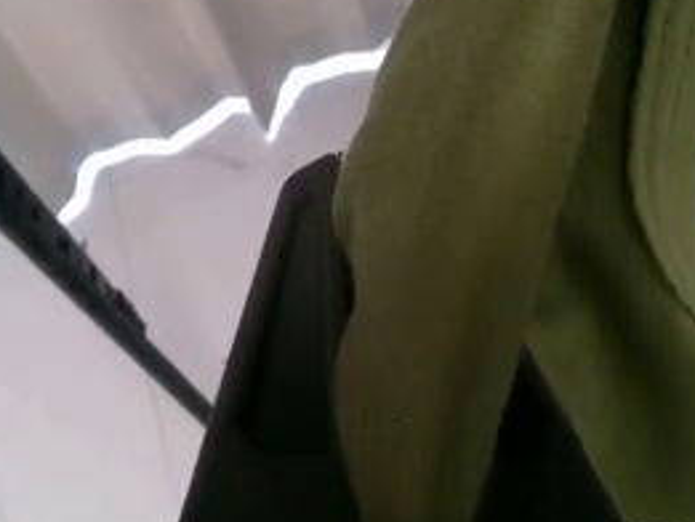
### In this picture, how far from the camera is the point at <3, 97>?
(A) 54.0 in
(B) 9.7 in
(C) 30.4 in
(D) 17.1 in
A

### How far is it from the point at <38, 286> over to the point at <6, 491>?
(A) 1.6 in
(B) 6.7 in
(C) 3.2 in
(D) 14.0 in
D

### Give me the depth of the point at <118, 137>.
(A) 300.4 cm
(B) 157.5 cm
B

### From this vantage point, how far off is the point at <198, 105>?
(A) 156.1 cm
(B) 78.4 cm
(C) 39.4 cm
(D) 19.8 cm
A

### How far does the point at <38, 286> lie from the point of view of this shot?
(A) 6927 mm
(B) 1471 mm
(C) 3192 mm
B

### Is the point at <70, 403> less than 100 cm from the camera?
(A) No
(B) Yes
A

